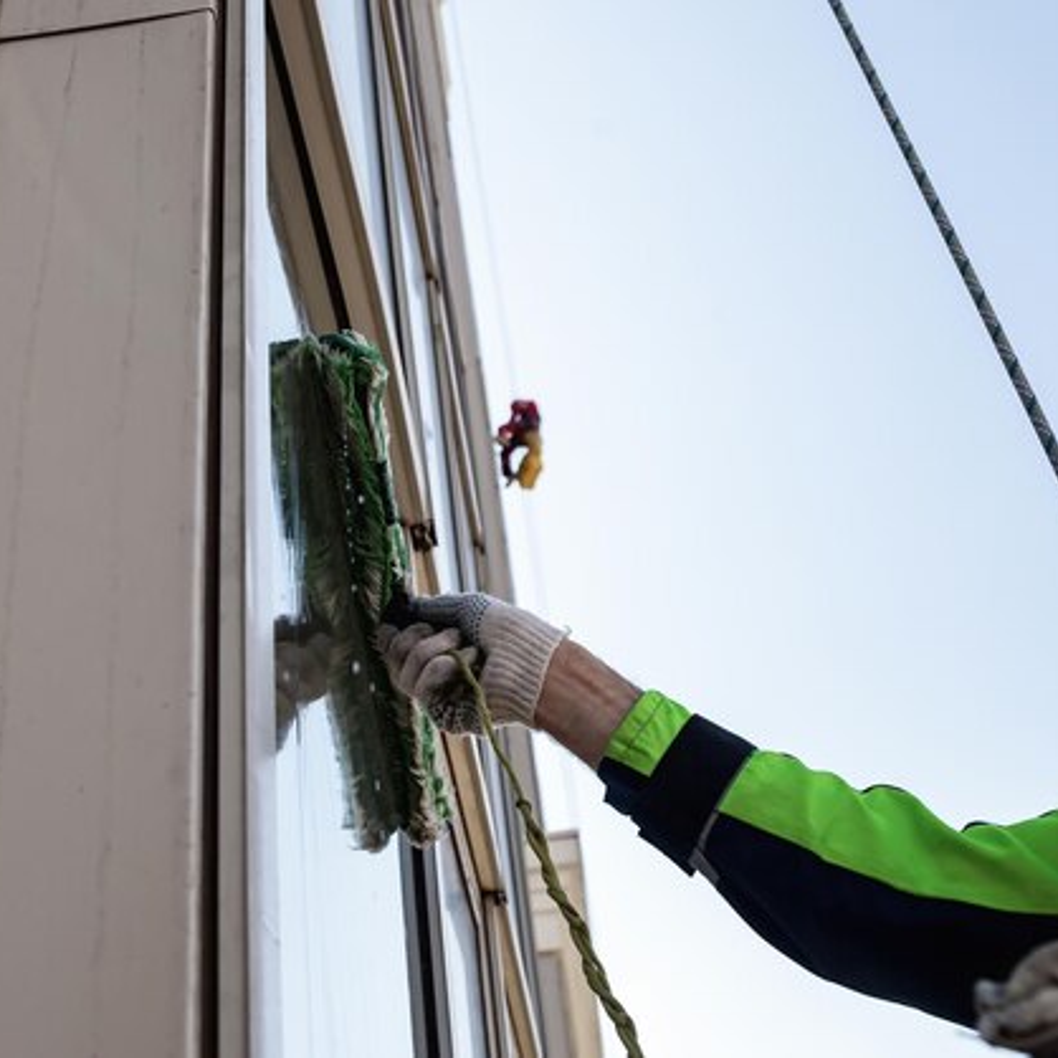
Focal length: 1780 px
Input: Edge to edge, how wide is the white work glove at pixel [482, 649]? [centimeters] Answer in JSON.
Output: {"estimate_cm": 11.4}
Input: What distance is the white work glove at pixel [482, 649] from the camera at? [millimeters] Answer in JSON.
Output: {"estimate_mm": 1475}
